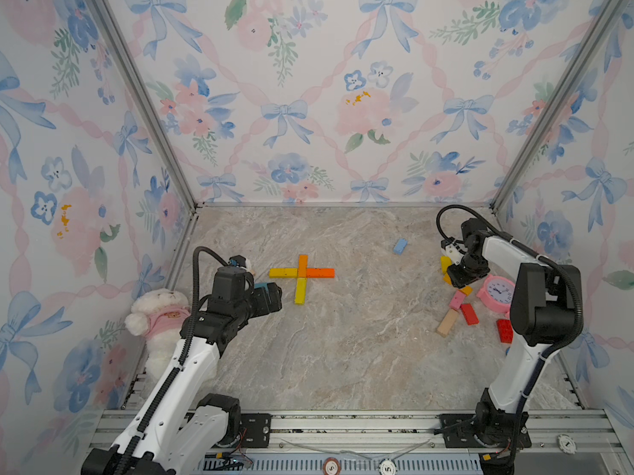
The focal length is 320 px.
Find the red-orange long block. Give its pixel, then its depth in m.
(311, 272), 1.023 m
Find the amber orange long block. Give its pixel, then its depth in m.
(304, 264), 1.052 m
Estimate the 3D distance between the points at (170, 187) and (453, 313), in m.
1.017
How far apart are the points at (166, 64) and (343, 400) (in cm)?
99.9
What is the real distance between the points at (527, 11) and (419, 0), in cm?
26.8
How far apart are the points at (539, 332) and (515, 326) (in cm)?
4.3
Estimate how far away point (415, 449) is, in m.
0.736
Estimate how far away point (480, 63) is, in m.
0.871
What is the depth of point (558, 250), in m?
0.945
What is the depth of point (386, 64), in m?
0.876
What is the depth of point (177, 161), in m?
1.094
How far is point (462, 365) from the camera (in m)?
0.861
